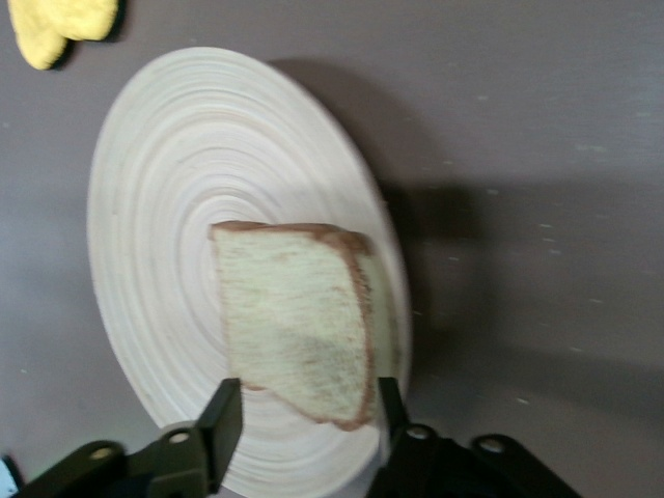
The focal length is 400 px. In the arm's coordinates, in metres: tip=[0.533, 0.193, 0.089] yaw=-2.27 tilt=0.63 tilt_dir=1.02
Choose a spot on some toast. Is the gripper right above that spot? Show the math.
Toast: pixel (296, 323)
Where the gripper would land: (361, 358)
Error right in the image ≈ -0.047 m
Error up in the image ≈ 0.006 m
Image right, in the arm's axes = (cos(yaw), sin(yaw)) = (cos(-2.27), sin(-2.27)) = (-0.644, -0.765)
Image up, in the arm's axes = (-sin(yaw), cos(yaw)) = (0.765, -0.644)
Move = error right · image right + error up · image up = -0.047 · (-0.644, -0.765) + 0.006 · (0.765, -0.644) = (0.035, 0.032) m
New position = tip + move = (0.533, 0.193) + (0.035, 0.032) = (0.568, 0.225) m
Distance to move = √(0.035² + 0.032²) = 0.047 m
Lined up (within 0.02 m)? 0.047 ≥ 0.02, so no
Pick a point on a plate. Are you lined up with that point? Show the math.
Plate: pixel (176, 197)
Where the gripper would land: (361, 358)
Error right in the image ≈ -0.181 m
Error up in the image ≈ 0.071 m
Image right, in the arm's axes = (cos(yaw), sin(yaw)) = (cos(-2.27), sin(-2.27)) = (-0.644, -0.765)
Image up, in the arm's axes = (-sin(yaw), cos(yaw)) = (0.765, -0.644)
Move = error right · image right + error up · image up = -0.181 · (-0.644, -0.765) + 0.071 · (0.765, -0.644) = (0.171, 0.093) m
New position = tip + move = (0.533, 0.193) + (0.171, 0.093) = (0.704, 0.286) m
Distance to move = √(0.171² + 0.093²) = 0.195 m
Lined up (within 0.02 m)? 0.195 ≥ 0.02, so no
